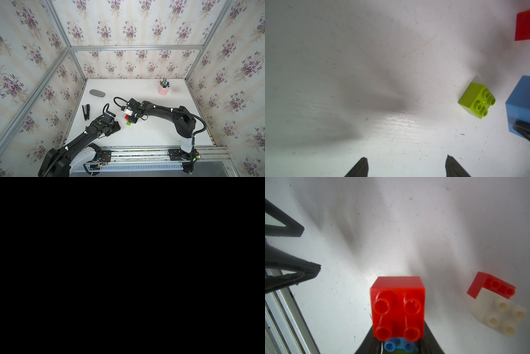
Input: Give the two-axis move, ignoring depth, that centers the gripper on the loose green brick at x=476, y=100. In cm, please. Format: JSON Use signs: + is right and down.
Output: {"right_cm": 8.3, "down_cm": -2.5}
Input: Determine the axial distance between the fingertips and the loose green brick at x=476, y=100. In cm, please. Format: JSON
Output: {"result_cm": 5.8}
